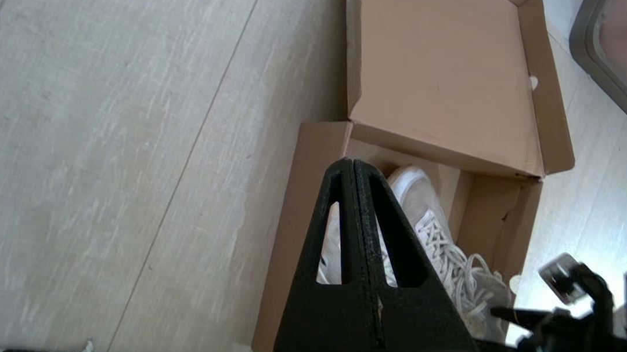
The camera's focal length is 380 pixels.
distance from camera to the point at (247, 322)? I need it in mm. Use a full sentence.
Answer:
The depth of the point at (247, 322) is 490 mm.
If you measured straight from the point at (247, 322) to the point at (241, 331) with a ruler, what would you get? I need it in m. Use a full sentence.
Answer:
The segment joining the point at (247, 322) and the point at (241, 331) has a length of 0.013 m.
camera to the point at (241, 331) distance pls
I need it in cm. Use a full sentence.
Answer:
The distance from the camera to the point at (241, 331) is 48.7 cm.
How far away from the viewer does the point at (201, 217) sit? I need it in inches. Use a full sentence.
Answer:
The point at (201, 217) lies at roughly 17.8 in from the camera.
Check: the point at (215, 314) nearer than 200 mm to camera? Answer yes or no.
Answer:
no
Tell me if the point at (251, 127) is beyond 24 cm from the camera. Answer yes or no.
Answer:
yes
